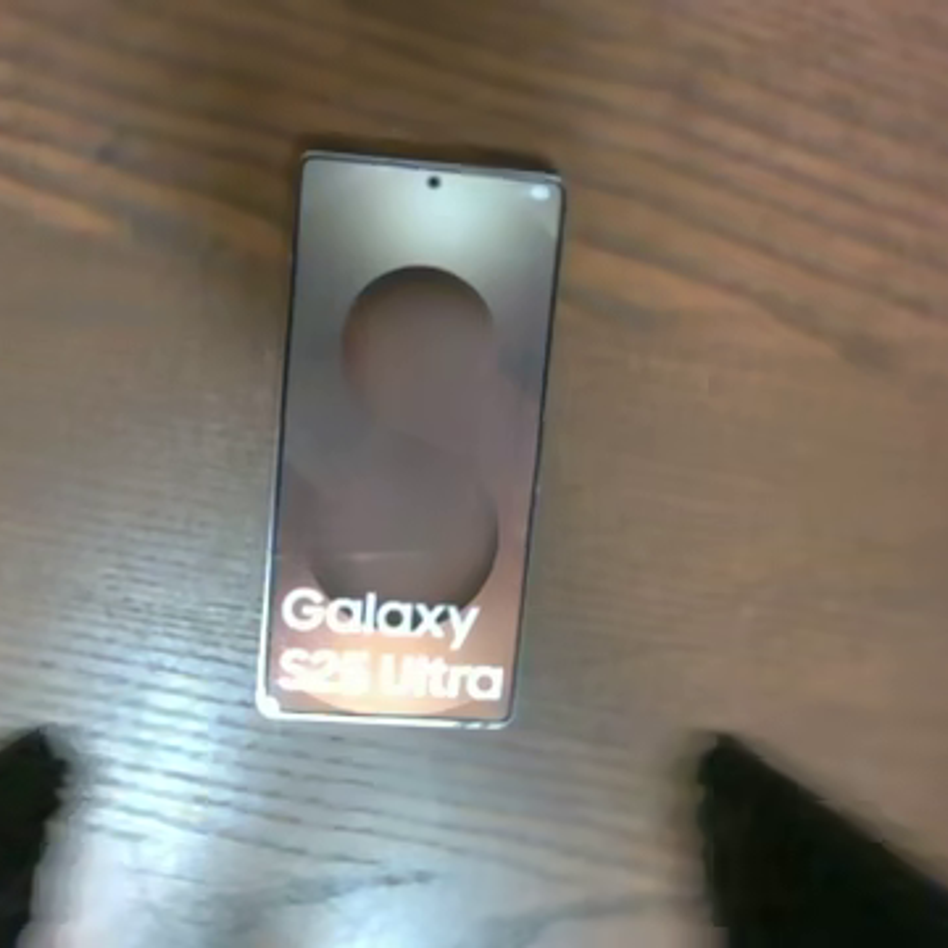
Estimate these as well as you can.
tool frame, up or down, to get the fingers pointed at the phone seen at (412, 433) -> down
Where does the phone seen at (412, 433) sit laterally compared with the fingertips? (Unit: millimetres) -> 9 to the right
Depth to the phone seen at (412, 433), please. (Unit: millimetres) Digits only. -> 252
